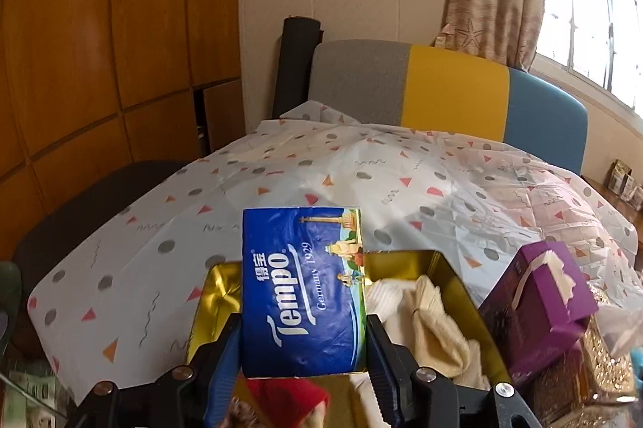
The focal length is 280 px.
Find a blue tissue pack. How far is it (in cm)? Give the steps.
Position in the image: (303, 259)
Endpoints: (303, 207), (303, 376)
Apparent size = 376 - 207 = 169 px
Physical size ≈ 6.9 cm
Depth = focal length · physical size / apparent size = 280 · 6.9 / 169 = 11.4 cm
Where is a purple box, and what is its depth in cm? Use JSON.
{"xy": [531, 335], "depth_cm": 16.7}
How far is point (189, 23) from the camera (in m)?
0.828
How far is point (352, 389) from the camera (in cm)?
23.5
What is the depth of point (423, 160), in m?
0.605
